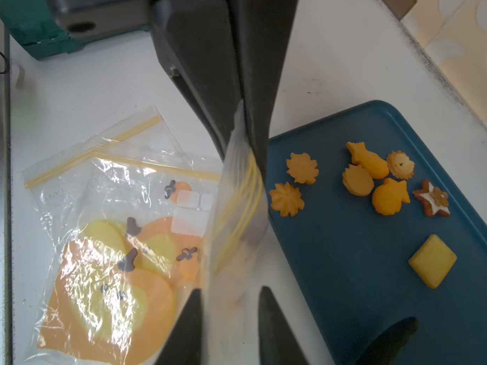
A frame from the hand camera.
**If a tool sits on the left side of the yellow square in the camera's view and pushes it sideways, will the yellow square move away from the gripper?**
Yes

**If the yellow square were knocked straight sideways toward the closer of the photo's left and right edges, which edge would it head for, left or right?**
Right

